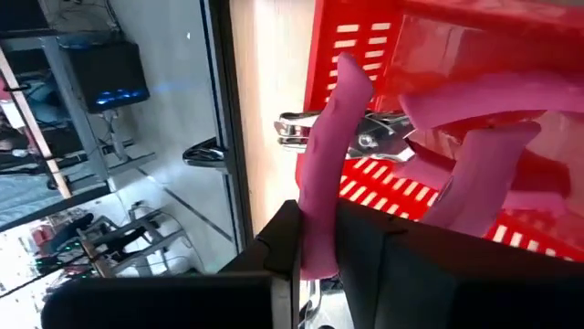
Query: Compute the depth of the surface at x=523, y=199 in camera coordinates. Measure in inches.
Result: About 5.5 inches.
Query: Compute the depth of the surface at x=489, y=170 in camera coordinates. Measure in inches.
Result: About 3.8 inches.
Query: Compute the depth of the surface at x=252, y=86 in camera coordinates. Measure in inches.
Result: About 10.2 inches.
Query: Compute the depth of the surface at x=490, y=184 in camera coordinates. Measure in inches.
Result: About 3.8 inches.
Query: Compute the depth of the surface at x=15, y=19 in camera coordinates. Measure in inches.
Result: About 101.3 inches.
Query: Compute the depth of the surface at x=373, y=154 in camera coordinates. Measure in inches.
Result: About 5.5 inches.
